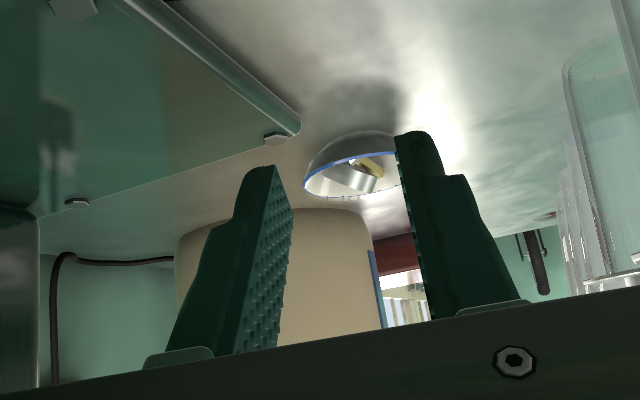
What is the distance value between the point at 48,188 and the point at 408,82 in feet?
0.673

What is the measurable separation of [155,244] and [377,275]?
0.223 m

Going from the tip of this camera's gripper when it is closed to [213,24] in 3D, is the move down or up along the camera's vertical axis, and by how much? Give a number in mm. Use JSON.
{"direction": "up", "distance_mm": 59}

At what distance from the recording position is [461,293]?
0.084m

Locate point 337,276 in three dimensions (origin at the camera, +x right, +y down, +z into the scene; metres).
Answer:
(0.015, 0.068, 0.440)

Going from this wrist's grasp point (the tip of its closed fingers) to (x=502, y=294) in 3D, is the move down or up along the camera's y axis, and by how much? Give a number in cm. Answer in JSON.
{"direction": "down", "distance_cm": 2.2}

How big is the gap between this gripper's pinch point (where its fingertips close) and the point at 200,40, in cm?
7.7

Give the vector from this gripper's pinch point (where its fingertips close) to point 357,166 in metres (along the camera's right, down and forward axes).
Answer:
(0.020, -0.016, 0.194)

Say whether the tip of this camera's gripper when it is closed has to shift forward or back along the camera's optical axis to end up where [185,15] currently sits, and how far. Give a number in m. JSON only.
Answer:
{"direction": "forward", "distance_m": 0.026}

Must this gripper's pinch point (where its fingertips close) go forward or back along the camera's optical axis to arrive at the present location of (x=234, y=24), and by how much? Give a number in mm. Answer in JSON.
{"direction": "forward", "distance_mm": 35}

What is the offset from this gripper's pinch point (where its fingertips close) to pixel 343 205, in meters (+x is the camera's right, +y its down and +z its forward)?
(0.016, 0.012, 0.313)

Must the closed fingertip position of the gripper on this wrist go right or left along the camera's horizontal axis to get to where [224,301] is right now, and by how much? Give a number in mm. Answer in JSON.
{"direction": "left", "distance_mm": 26}

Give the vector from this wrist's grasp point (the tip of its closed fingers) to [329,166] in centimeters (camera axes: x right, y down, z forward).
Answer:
(-0.1, -1.3, 13.5)

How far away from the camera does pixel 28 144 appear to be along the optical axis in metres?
0.224

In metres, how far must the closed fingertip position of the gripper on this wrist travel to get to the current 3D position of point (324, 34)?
0.079

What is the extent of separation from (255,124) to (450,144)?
166mm

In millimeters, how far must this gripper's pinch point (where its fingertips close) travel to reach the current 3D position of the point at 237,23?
79

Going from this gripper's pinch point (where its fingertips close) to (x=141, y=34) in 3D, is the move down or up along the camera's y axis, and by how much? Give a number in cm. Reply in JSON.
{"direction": "up", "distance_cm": 4.8}

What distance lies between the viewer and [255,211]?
0.421 feet

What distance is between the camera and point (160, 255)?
548 mm
